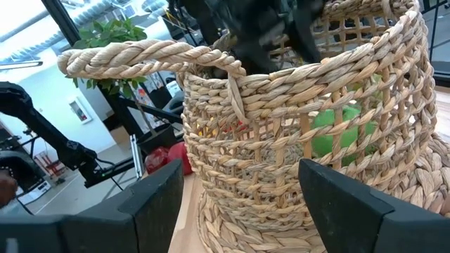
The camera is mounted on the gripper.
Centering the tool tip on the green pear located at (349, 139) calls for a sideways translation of 7.6 centimeters to the right.
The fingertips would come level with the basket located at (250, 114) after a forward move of 5.5 centimeters.
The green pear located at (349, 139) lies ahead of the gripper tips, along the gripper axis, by 5.1 centimeters.
